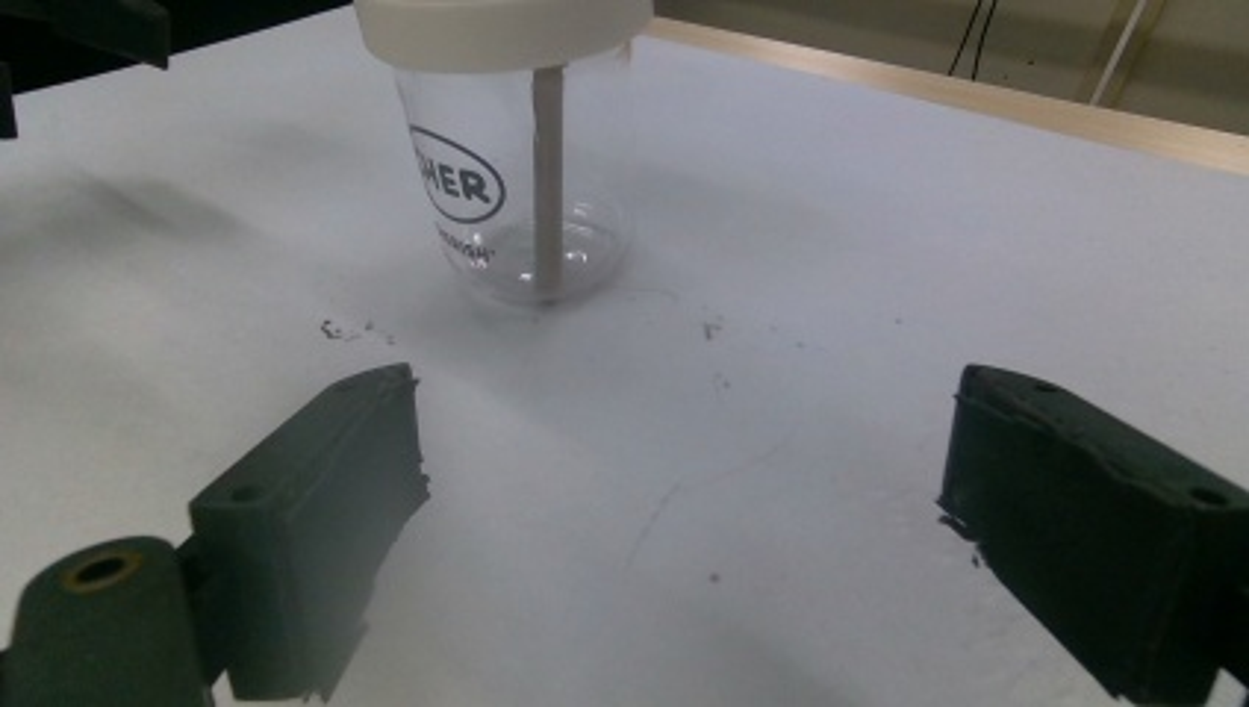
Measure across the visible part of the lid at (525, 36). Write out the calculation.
True size: about 7.0 cm
Edge pixels: (363, 36), (628, 36)
Apparent size = 628 - 363 = 265 px
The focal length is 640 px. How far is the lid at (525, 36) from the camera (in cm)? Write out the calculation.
Distance from the camera = focal length * true size / apparent size = 640 * 7.0 / 265 = 16.9 cm
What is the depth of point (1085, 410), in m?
0.079
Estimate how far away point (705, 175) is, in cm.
29.1
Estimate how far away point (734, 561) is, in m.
0.153
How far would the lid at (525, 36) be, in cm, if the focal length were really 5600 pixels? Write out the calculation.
Distance from the camera = focal length * true size / apparent size = 5600 * 7.0 / 265 = 147.9 cm
